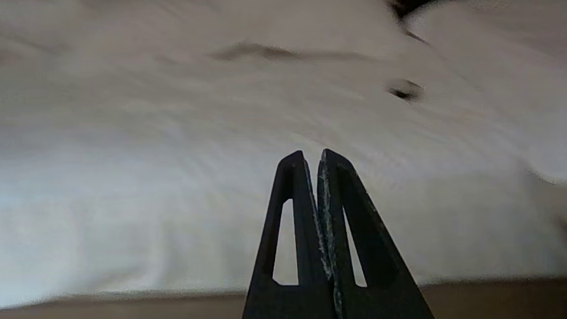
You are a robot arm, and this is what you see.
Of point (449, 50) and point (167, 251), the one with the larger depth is point (449, 50).
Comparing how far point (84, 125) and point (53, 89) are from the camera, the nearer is point (84, 125).
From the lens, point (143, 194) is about 72.0cm away.
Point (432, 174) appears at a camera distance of 67.1cm.
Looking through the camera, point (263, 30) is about 121.3cm away.
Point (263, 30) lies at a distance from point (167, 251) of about 73.3cm.
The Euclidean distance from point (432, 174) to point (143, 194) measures 49.7cm.
